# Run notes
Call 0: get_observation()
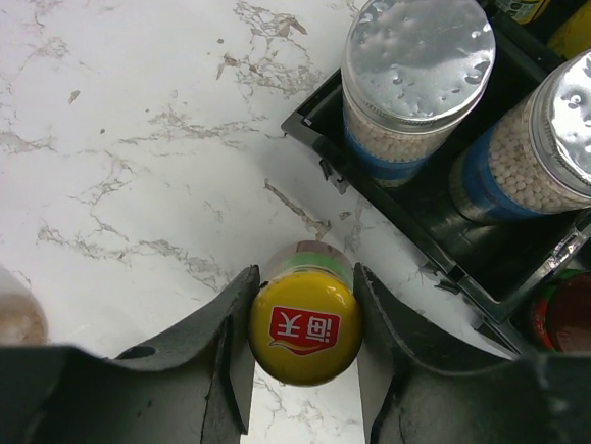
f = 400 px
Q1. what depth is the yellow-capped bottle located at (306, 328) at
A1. 0.112 metres

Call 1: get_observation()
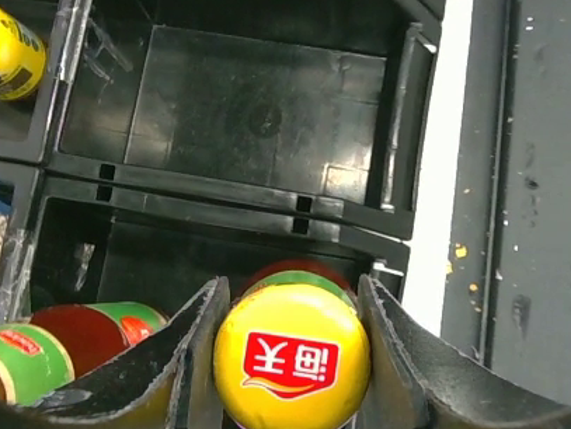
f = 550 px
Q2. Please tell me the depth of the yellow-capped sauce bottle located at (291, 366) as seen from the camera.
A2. 0.111 metres

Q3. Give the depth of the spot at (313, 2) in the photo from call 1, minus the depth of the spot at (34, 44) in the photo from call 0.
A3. -0.056 metres

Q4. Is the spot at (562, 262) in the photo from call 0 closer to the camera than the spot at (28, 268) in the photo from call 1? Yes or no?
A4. yes

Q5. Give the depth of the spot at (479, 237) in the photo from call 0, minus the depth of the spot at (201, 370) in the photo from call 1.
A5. 0.194 metres

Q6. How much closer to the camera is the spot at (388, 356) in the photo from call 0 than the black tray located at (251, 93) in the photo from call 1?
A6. 0.251 metres

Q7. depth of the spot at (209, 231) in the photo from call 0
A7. 0.311 metres

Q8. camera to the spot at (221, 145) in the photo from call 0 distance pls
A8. 0.314 metres

